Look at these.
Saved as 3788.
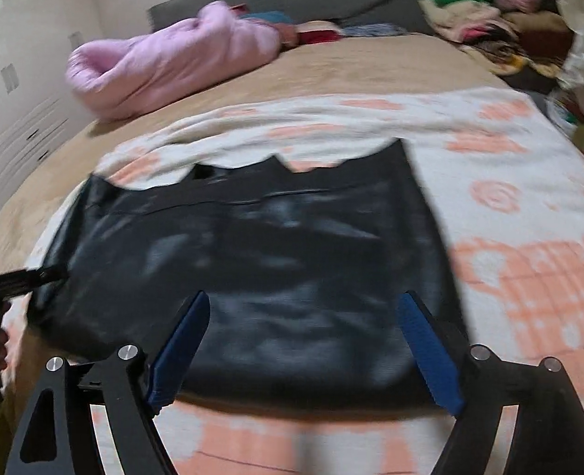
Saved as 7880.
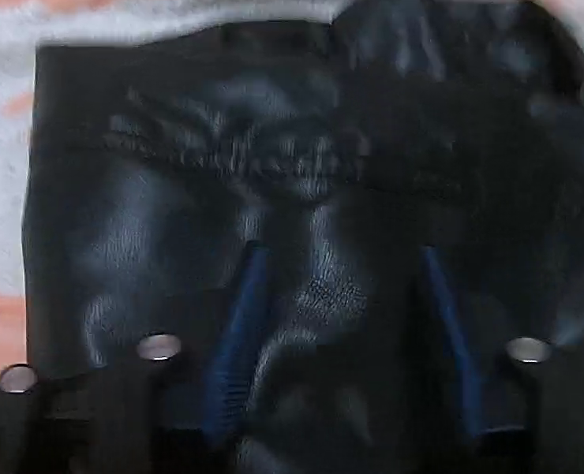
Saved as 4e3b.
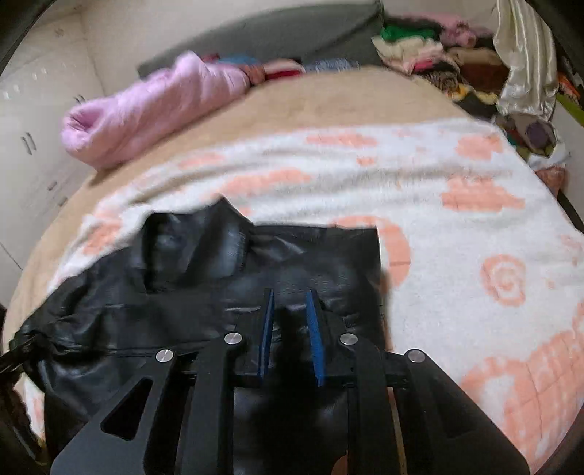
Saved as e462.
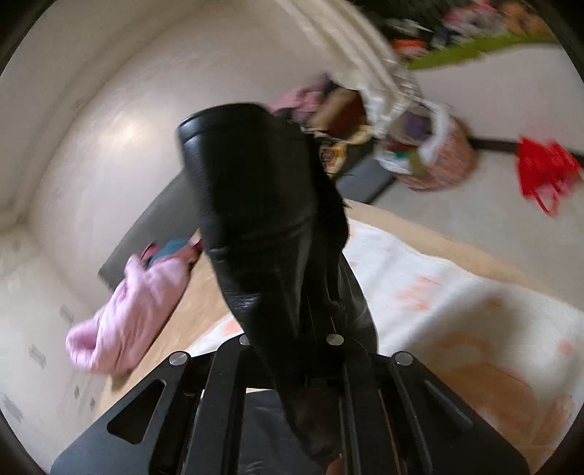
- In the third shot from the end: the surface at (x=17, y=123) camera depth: 187 millimeters
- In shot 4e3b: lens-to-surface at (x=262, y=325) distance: 87 millimeters
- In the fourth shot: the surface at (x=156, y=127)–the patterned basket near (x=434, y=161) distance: 2300 millimeters
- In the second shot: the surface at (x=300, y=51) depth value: 217 millimeters
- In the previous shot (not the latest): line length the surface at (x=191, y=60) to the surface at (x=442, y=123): 975 millimeters
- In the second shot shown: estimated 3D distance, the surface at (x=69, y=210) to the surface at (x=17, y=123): 83 millimeters
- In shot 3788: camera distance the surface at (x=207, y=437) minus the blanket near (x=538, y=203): -84 millimeters
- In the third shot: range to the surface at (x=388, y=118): 424 millimeters
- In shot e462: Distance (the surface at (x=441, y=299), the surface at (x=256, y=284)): 280 millimeters
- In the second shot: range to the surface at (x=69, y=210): 138 millimeters
